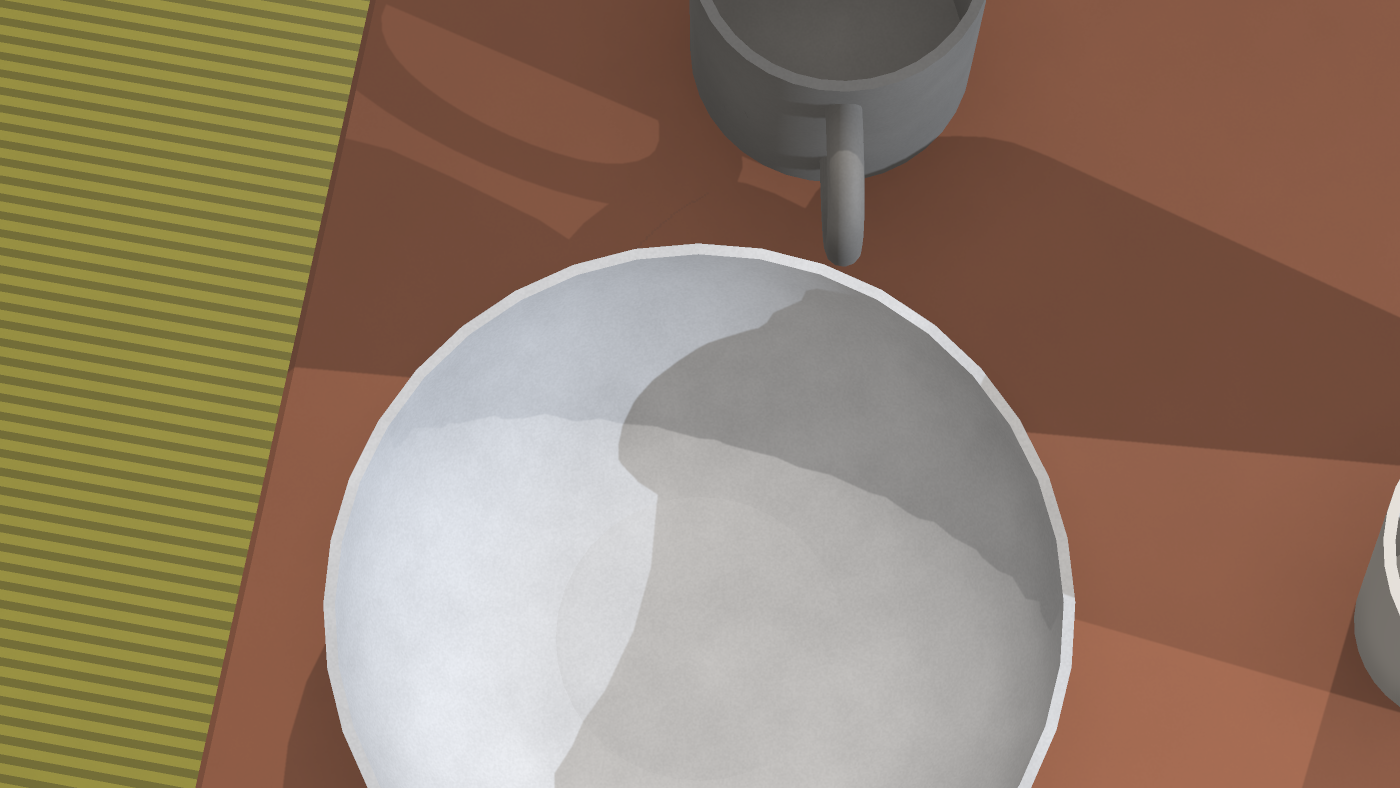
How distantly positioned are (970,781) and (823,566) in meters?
0.077

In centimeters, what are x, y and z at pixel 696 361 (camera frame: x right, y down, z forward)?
(-0.1, -0.9, 89.9)

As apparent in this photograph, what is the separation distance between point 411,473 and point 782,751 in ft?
0.413

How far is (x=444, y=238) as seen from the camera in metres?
0.927

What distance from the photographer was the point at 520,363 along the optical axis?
886mm

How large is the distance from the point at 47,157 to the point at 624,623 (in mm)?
972

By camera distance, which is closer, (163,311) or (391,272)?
(391,272)

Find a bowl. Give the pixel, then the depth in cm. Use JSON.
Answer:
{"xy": [699, 545], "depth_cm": 90.1}

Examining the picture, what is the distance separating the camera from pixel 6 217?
1777mm

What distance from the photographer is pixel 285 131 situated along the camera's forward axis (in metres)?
1.789

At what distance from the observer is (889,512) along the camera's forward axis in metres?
0.897

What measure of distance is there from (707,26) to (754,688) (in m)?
0.180

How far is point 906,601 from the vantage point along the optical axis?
2.931 ft

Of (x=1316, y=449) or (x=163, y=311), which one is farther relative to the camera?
(x=163, y=311)

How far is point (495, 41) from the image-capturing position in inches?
37.10

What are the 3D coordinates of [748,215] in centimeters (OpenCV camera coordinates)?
(1.4, -5.1, 92.9)

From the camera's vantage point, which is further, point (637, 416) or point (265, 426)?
point (265, 426)

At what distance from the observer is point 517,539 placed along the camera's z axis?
0.898 metres
